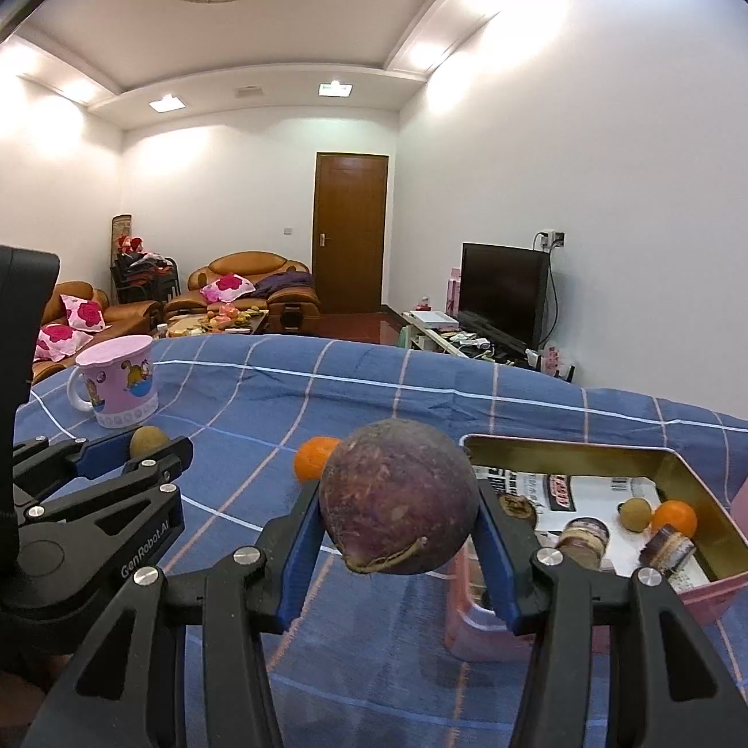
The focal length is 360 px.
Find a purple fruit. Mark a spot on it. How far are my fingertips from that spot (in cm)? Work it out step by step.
Where the fingertips would meet: at (397, 493), depth ≈ 12.9 cm
Purple fruit: at (398, 487), depth ≈ 8.8 cm
Ahead = object depth - fingertip depth = 8.8 - 12.9 = -4.1 cm
Right of the fingertips ≈ 0.0 cm
Down from the fingertips ≈ -1.4 cm
Straight-line distance = sqrt(ahead^2 + right^2 + down^2) = sqrt((-4.1)^2 + 0.0^2 + (-1.4)^2) = 4.3 cm
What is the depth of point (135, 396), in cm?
31.1
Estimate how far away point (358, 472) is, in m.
0.091
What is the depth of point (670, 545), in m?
0.157
